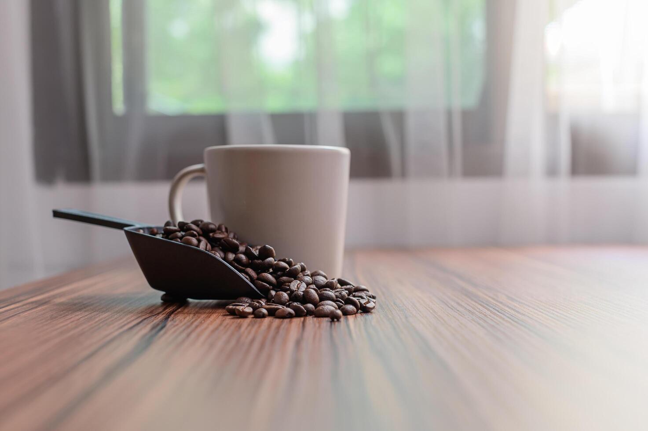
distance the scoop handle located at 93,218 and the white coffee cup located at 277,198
About 10.9cm, straight-line.
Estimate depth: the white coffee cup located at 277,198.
Looks like 45.0cm.
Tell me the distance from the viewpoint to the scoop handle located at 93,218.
Estimated at 45.7cm.
